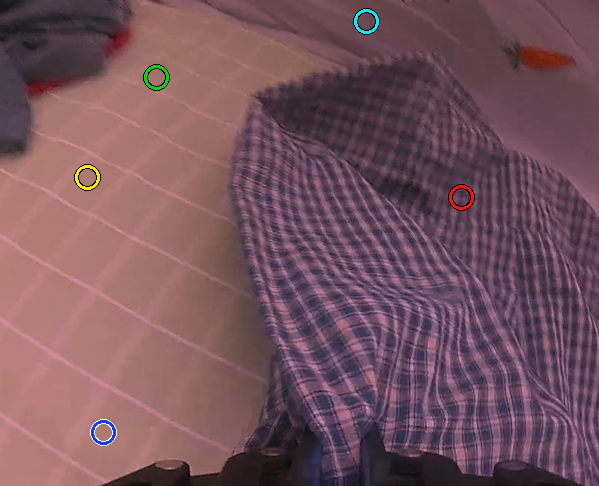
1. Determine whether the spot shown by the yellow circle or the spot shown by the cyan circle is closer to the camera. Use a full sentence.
Of the spot shown by the yellow circle and the spot shown by the cyan circle, the camera is closer to the spot shown by the yellow circle.
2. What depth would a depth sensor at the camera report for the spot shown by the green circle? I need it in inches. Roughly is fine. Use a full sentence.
Measured from the camera, the spot shown by the green circle is 15in away.
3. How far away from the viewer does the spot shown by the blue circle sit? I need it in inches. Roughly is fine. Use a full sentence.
The z-distance from the camera to the spot shown by the blue circle is 8in.
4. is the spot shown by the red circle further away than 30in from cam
No
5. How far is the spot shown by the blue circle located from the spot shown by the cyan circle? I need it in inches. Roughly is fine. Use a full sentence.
A string stretched from the spot shown by the blue circle to the spot shown by the cyan circle would measure 17in.
